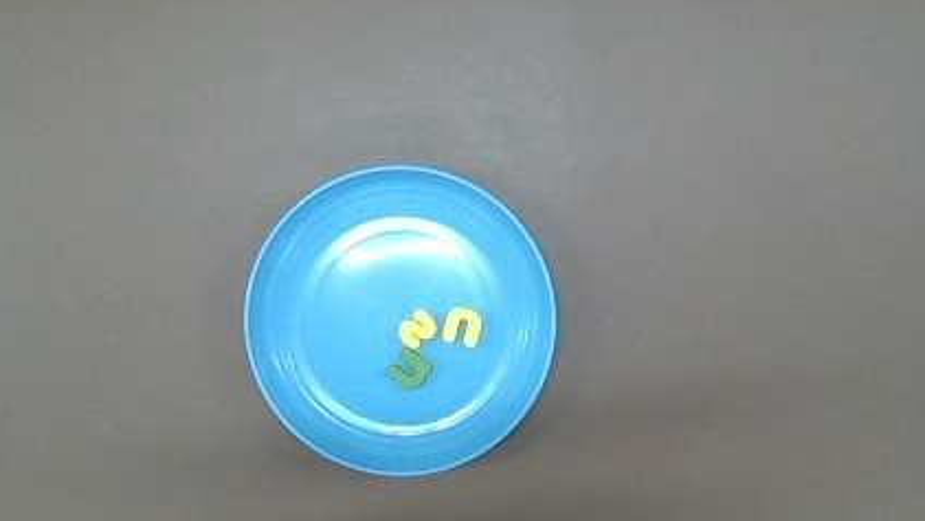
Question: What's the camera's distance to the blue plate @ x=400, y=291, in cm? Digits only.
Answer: 55.9

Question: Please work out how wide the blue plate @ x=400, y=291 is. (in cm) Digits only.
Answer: 19.6

